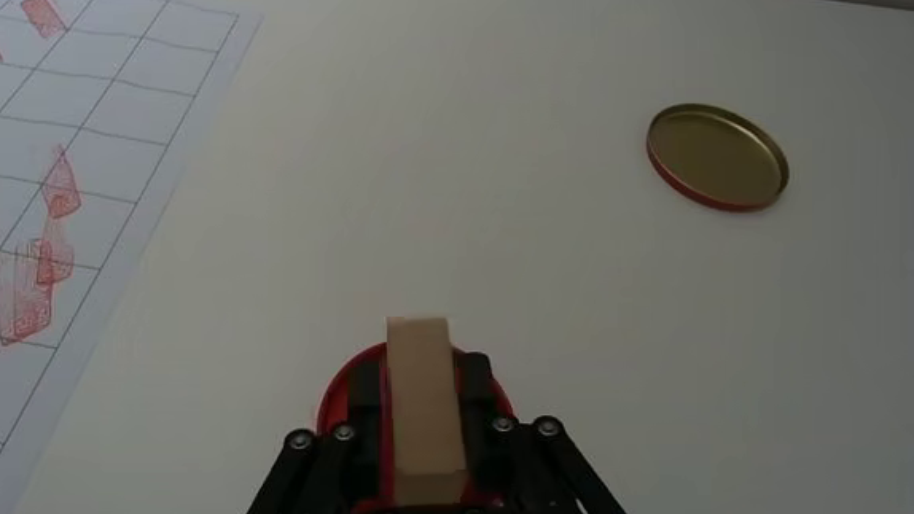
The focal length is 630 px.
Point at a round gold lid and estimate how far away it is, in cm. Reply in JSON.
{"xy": [718, 156], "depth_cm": 30.2}
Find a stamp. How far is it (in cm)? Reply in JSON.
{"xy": [417, 358], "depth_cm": 17.0}
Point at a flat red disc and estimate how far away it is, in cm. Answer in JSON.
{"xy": [332, 390], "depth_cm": 21.1}
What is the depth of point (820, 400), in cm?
23.3
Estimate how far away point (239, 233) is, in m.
0.25
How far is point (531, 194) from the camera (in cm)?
27.9
